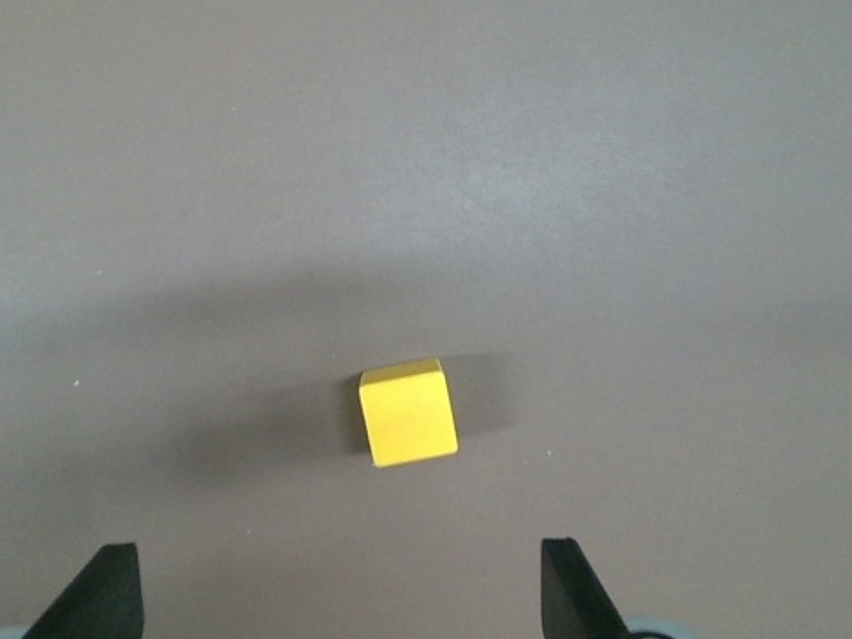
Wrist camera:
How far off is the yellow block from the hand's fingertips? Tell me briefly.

Straight-line range from the fingertips to the yellow block: 23.6 centimetres.

